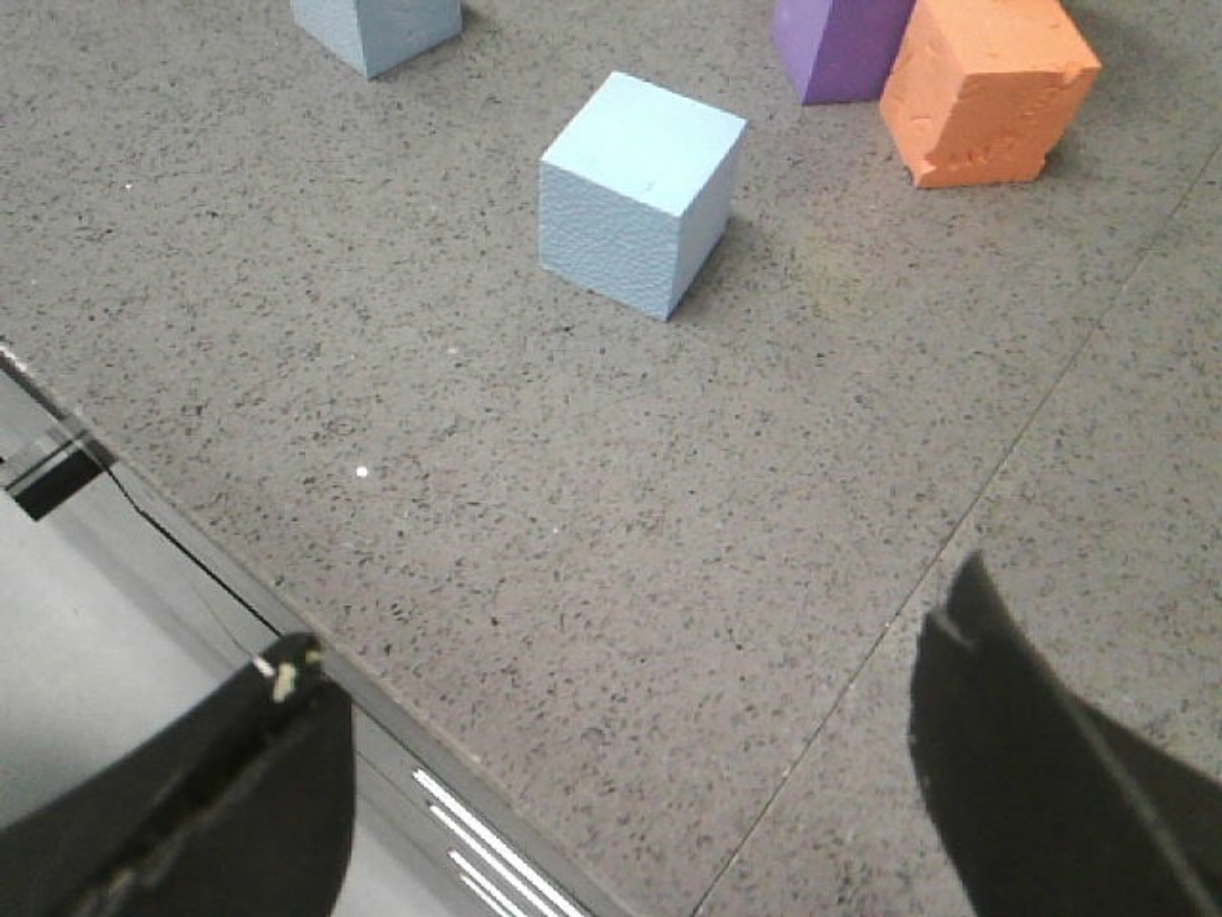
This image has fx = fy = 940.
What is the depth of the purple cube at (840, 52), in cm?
46.6
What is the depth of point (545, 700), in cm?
29.8
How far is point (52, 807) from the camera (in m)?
0.078
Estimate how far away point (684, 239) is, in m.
0.355
